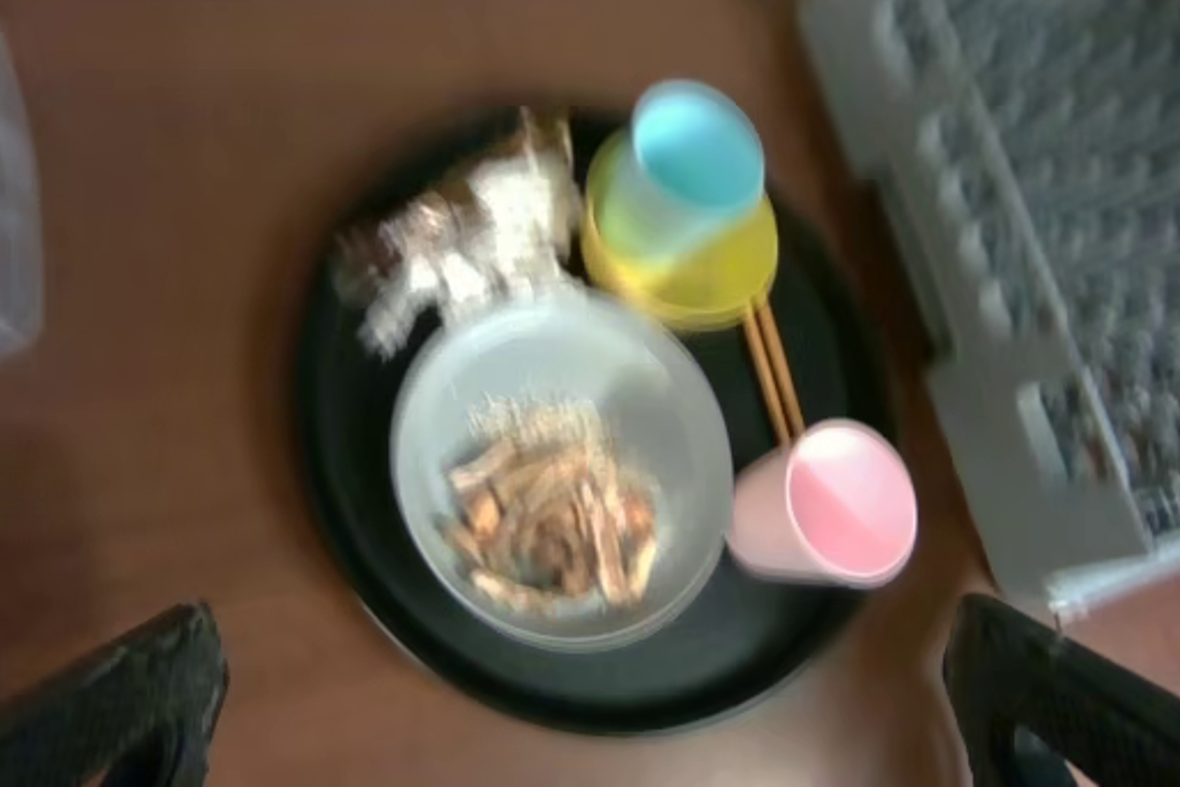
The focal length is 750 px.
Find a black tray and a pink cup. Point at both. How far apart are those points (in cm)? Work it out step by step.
Black tray: at (647, 686), depth ≈ 38.2 cm
Pink cup: at (826, 495), depth ≈ 39.0 cm
Gap across the image ≈ 13.5 cm
Depth gap = 39.0 − 38.2 = 0.8 cm
Straight-line distance = √(gap across the image² + depth gap²) = √(13.5² + 0.8²) = 13.5 cm
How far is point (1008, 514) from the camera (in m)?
0.487
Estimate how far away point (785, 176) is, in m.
0.538
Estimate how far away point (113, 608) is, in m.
0.309
